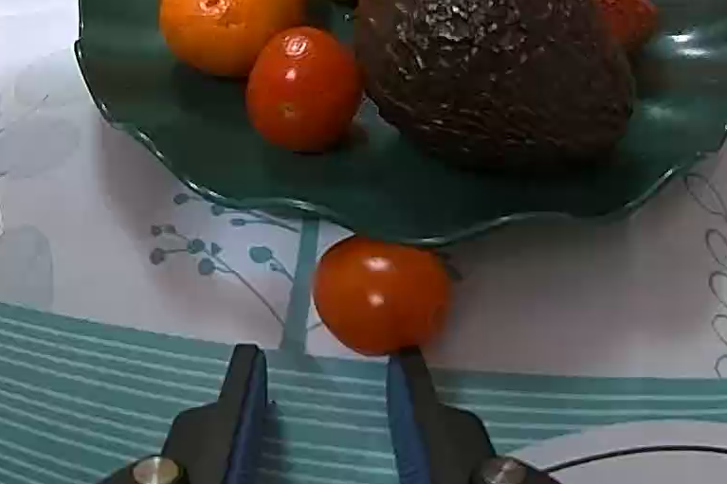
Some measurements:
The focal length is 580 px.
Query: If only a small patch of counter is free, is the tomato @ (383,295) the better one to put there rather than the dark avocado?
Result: yes
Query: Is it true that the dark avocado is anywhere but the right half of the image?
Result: no
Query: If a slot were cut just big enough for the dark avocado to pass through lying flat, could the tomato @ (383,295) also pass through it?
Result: yes
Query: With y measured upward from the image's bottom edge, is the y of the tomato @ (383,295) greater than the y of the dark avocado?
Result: no
